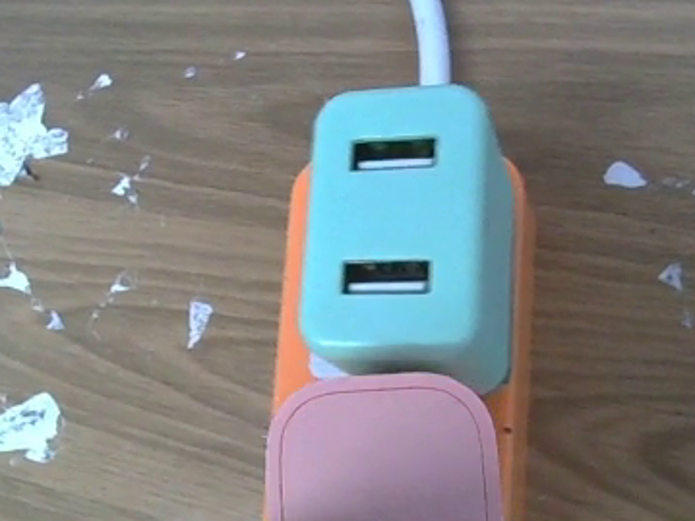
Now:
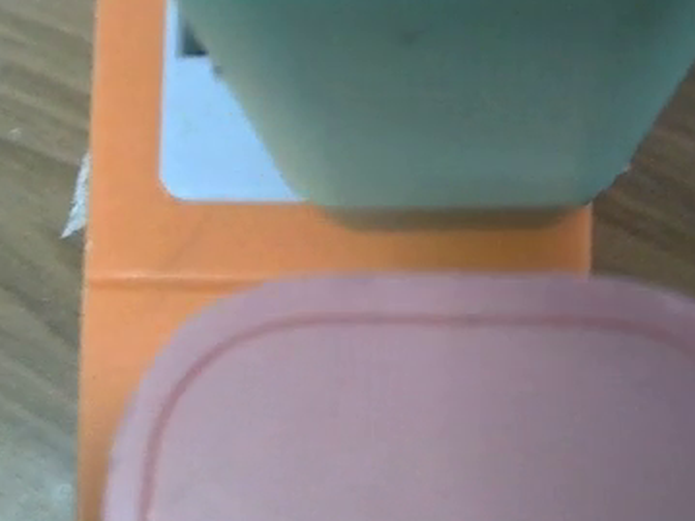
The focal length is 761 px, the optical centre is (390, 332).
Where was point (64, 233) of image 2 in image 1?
[189, 346]
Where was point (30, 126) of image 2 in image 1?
[160, 297]
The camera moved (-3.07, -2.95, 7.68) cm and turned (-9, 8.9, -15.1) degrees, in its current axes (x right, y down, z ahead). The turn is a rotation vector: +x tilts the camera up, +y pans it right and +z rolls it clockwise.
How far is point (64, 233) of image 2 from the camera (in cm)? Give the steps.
In image 1: (189, 346)
Lens distortion: small
Corrected for the turn = (189, 346) rotated by (9, -8.9, 15.1) degrees = (73, 151)
Shift in y = 151 - 233 = -82 px
Pixels from centre = 151 - 332 = -181 px
Depth = (focal length * move down - pixels from centre * move ahead) / shift = (761 * (-2.95) - (-181) * 7.68) / (-82) = (-2244.95 - (-1390.08)) / (-82) = -854.87 / (-82) = 10.4 cm
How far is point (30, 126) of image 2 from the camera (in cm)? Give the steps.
In image 1: (160, 297)
Lens distortion: small
Corrected for the turn = (160, 297) rotated by (9, -8.9, 15.1) degrees = (52, 89)
Shift in y = 89 - 126 = -37 px
Pixels from centre = 89 - 332 = -243 px
Depth = (focal length * move down - pixels from centre * move ahead) / shift = (761 * (-2.95) - (-243) * 7.68) / (-37) = (-2244.95 - (-1866.24)) / (-37) = -378.71 / (-37) = 10.2 cm
